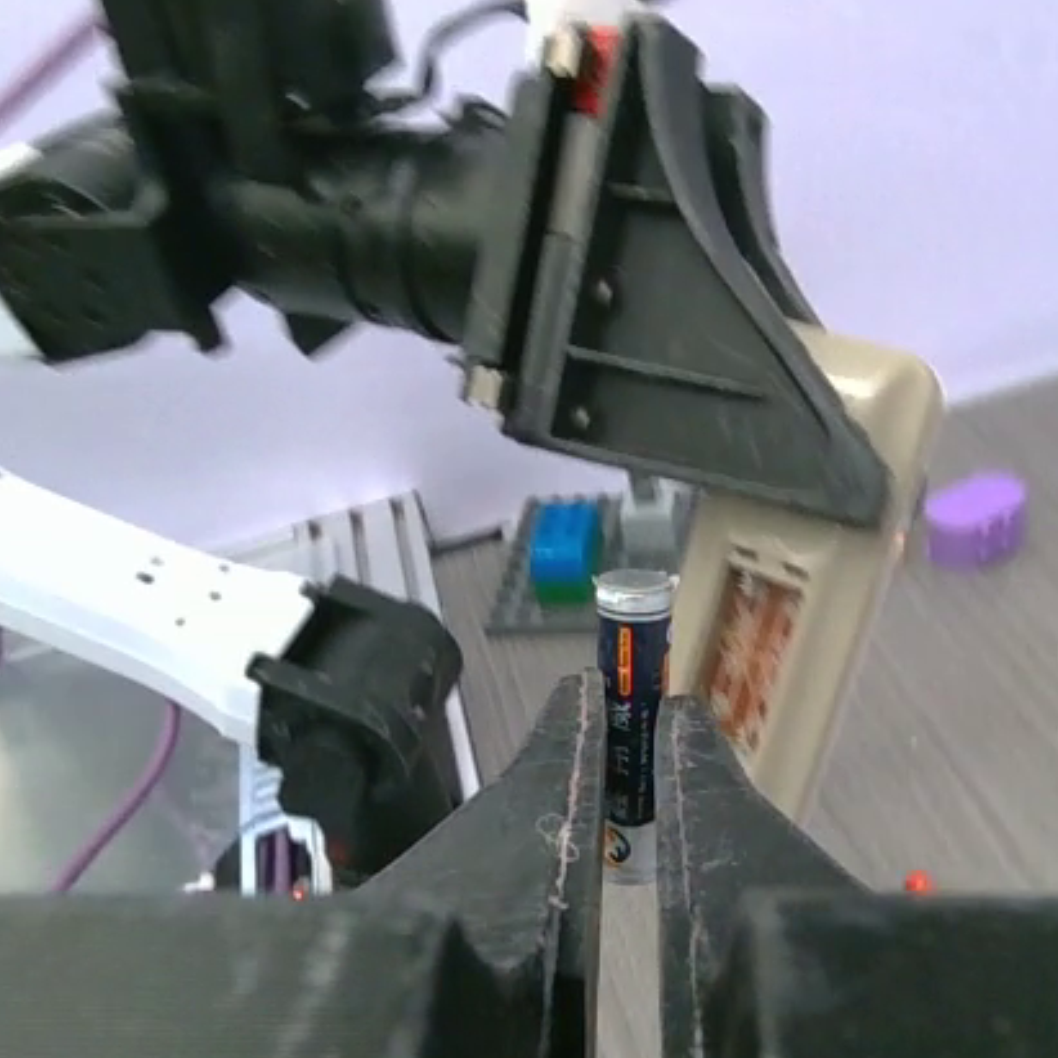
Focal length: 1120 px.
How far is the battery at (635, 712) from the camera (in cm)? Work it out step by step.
Physical span ≈ 3.7 cm
Opposite edges: (635, 570), (635, 881)
Span in the image = 881 − 570 = 311 px
Distance = focal length × physical span / span in the image = 1120 × 3.7 / 311 = 13.3 cm
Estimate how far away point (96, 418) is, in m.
0.712
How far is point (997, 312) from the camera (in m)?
0.845
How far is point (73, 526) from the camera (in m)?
0.470
